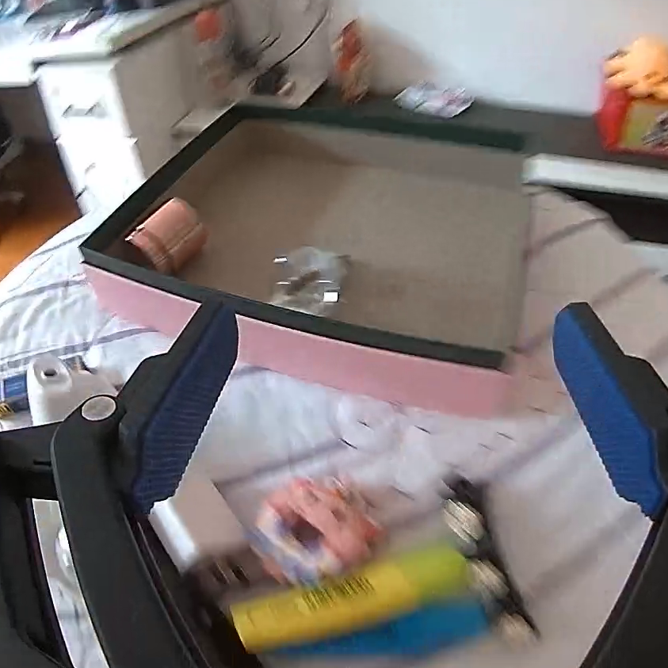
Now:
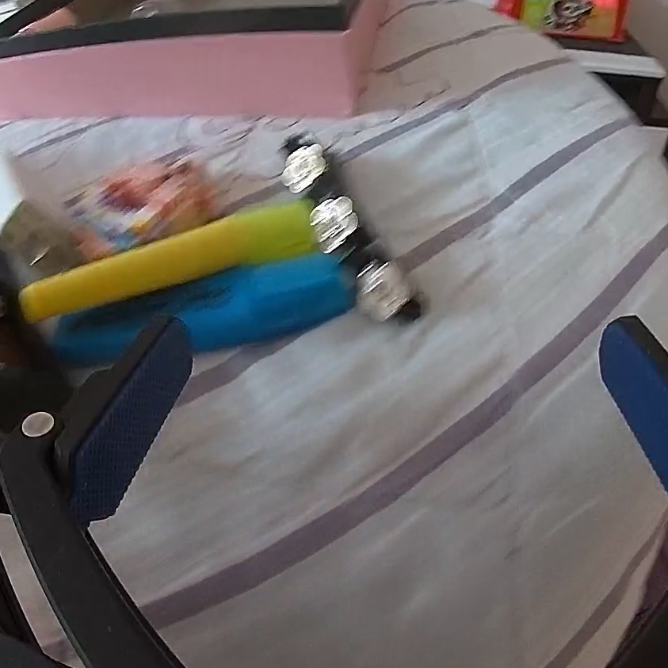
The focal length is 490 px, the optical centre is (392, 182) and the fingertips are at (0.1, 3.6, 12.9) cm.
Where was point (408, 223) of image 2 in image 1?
[539, 561]
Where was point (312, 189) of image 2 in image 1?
[472, 551]
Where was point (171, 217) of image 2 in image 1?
[346, 557]
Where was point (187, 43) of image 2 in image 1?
[340, 345]
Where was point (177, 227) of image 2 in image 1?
[352, 565]
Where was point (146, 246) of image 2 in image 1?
[332, 594]
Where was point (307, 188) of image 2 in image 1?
[467, 546]
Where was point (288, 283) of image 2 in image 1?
[446, 628]
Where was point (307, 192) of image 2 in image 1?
[467, 552]
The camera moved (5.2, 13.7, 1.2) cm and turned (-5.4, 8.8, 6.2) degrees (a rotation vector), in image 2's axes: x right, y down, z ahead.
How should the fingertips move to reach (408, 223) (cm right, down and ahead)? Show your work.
Same point in image 1: (539, 561)
Lens distortion: too large to triangulate
Estimated depth ≈ 18.4 cm
Right of the camera = (x − centre x) × depth / focal length = (408 − 392) × 18.4 / 490 = 0.6 cm
Down from the camera = (y − centre y) × depth / focal length = (223 − 182) × 18.4 / 490 = 1.5 cm
Offset = (right, down, depth) − fingertips = (0.6, 1.5, 18.4) − (0.1, 3.6, 12.9) = (0.5, -2.1, 5.5) cm
Between the fingers? no
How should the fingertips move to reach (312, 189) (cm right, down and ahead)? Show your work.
Same point in image 1: (472, 551)
Lens distortion: too large to triangulate
Estimated depth ≈ 17.5 cm
Right of the camera = (x − centre x) × depth / focal length = (312 − 392) × 17.5 / 490 = -2.9 cm
Down from the camera = (y − centre y) × depth / focal length = (189 − 182) × 17.5 / 490 = 0.2 cm
Offset = (right, down, depth) − fingertips = (-2.9, 0.2, 17.5) − (0.1, 3.6, 12.9) = (-3.0, -3.4, 4.6) cm
Between the fingers? no
